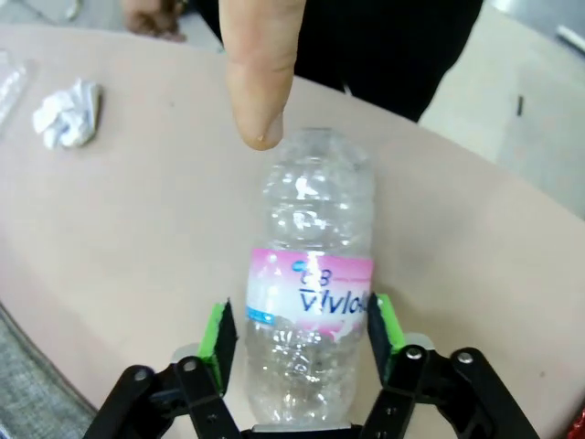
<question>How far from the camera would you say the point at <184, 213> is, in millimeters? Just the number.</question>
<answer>199</answer>
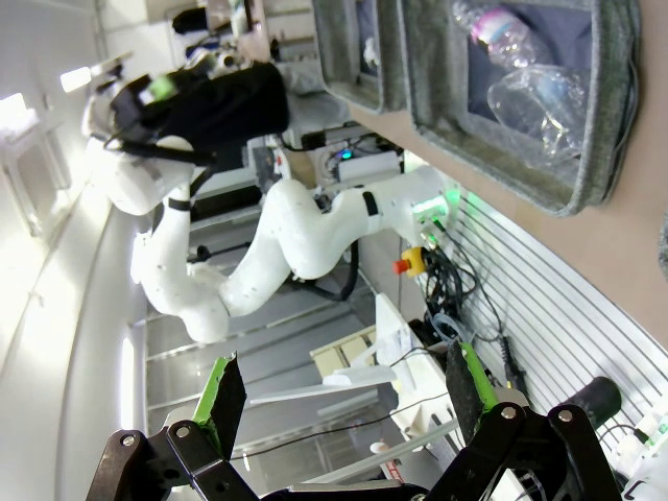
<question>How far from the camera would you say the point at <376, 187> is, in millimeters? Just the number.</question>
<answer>845</answer>
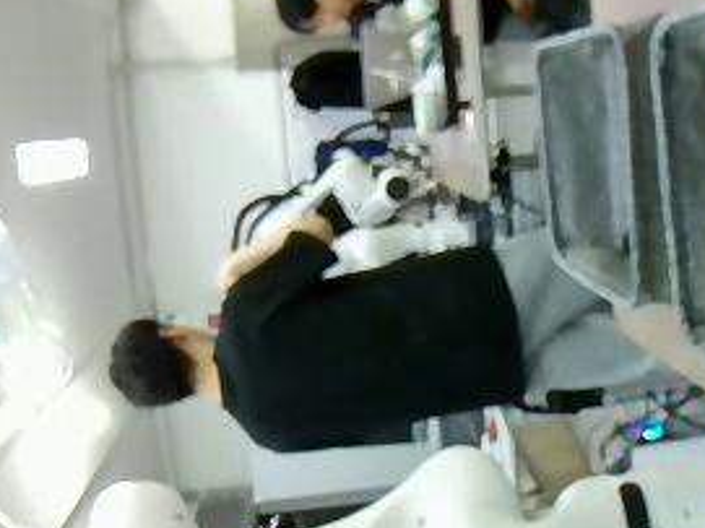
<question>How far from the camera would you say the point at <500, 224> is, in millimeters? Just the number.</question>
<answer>2393</answer>
